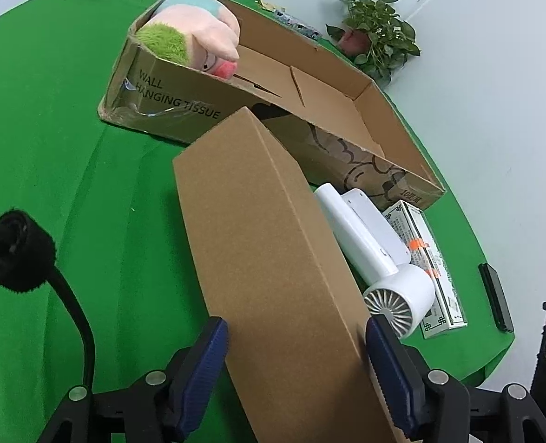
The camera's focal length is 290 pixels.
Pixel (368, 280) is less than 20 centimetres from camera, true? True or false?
False.
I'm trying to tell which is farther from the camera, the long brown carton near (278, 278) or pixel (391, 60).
Pixel (391, 60).
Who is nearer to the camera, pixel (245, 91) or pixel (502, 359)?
Pixel (245, 91).
